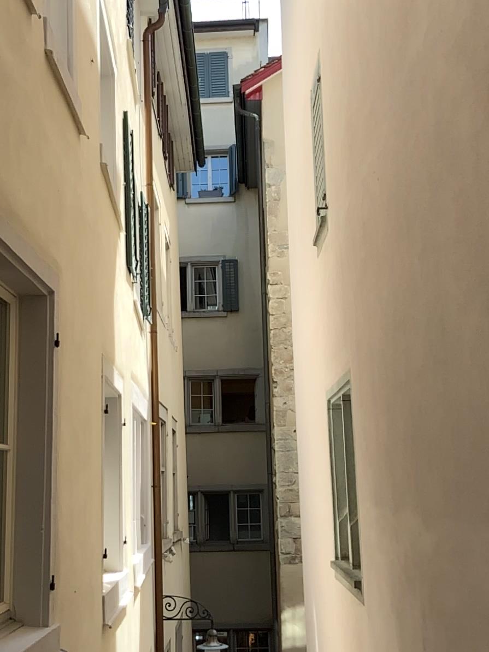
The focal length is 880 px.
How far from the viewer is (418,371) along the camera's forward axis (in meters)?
3.59

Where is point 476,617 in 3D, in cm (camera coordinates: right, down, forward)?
(75, 95, 287)

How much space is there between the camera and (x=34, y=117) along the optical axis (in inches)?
151

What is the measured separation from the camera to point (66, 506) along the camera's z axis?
439 centimetres

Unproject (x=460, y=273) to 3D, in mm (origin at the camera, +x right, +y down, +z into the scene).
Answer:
(712, -174, 2924)

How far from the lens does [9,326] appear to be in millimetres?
3989

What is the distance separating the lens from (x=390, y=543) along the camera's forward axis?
14.3 ft

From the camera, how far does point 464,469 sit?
2.96 meters

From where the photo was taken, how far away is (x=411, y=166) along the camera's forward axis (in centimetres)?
362

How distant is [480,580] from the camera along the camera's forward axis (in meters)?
2.81

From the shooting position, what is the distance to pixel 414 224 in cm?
357

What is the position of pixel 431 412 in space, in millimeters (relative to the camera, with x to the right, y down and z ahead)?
(719, 333, 3400)
